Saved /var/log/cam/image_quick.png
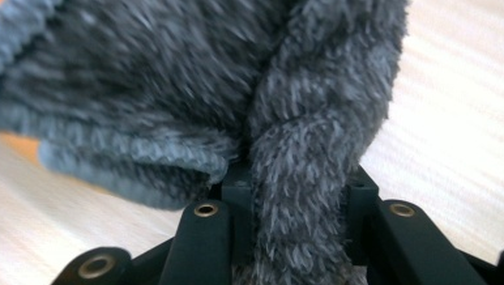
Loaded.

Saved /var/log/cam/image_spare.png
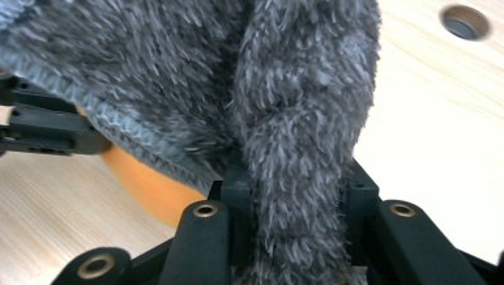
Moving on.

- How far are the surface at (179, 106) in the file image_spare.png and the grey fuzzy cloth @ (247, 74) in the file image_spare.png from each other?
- 1.1 inches
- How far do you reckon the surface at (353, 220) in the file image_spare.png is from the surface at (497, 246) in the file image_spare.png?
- 7.6 inches
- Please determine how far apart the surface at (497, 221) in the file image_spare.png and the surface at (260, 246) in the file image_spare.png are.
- 8.6 inches
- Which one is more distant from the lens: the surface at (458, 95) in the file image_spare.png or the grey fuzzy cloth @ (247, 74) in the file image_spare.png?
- the surface at (458, 95) in the file image_spare.png
